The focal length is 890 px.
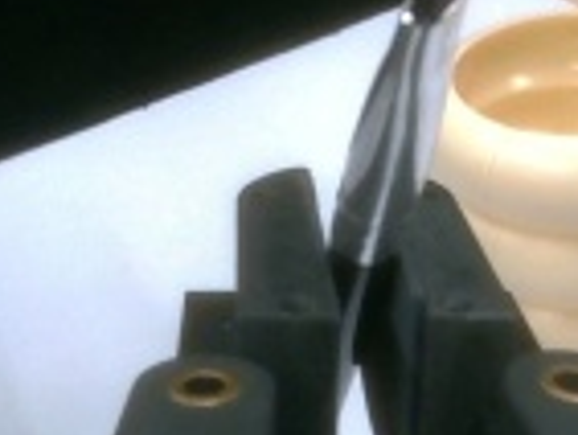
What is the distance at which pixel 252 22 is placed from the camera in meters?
1.103

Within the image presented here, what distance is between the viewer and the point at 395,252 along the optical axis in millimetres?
88

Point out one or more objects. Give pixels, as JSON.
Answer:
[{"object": "thin black stick", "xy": [391, 129]}]

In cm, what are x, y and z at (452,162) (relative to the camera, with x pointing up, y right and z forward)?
(1.8, 5.1, 28.3)

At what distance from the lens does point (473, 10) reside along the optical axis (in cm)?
53.4

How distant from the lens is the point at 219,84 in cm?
51.6

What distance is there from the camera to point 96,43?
3.346 ft

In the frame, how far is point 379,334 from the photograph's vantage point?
9.0cm

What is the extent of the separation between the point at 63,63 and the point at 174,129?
0.577m

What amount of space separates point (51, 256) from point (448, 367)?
1.188ft

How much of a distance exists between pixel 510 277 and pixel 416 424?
0.730ft

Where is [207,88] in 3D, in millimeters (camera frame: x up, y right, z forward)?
(75, -48, 516)

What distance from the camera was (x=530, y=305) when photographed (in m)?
0.300

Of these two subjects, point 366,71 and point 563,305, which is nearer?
point 563,305

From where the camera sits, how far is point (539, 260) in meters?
0.285

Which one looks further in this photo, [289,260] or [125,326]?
[125,326]

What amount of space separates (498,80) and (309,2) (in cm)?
83.1

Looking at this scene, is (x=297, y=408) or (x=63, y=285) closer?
(x=297, y=408)
